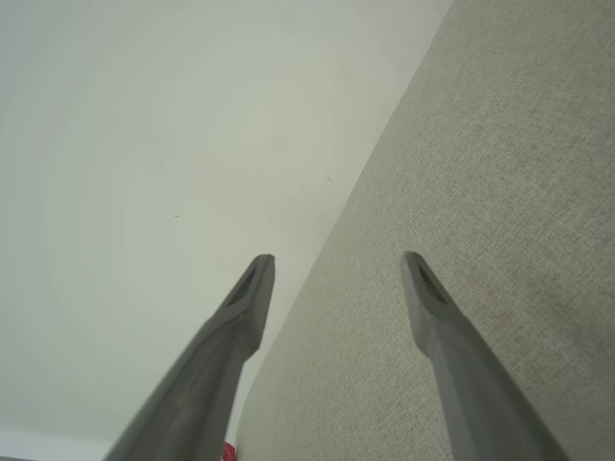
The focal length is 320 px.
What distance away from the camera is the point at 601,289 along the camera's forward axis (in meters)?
0.105

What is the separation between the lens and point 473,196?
18.5 centimetres

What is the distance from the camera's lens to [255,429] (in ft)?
1.525

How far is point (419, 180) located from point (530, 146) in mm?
97

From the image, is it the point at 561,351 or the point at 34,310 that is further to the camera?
the point at 34,310

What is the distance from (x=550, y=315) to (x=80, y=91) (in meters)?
0.704

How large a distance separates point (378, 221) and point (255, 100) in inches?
14.63

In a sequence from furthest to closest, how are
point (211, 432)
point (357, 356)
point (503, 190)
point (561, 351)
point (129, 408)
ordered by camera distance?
point (129, 408) → point (357, 356) → point (503, 190) → point (561, 351) → point (211, 432)

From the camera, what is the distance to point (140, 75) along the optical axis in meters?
0.553

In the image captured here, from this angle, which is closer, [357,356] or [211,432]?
[211,432]

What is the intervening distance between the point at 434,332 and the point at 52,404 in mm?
1298

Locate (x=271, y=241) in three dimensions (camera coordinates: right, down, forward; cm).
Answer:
(-7.4, 2.5, 69.3)

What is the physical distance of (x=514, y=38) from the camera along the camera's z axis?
0.200 m

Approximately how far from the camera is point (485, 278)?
0.515 feet

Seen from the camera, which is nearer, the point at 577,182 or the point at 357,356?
the point at 577,182

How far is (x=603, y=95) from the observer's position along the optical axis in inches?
5.01

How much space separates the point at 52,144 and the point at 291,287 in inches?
20.52

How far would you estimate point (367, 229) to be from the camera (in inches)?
12.52

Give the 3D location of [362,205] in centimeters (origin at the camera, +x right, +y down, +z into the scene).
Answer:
(6.5, -3.0, 36.3)

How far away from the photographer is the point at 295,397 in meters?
0.351

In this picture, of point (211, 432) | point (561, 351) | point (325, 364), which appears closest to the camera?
point (211, 432)

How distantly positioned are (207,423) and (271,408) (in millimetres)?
411

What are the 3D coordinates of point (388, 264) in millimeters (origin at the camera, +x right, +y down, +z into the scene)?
(68, 27, 252)
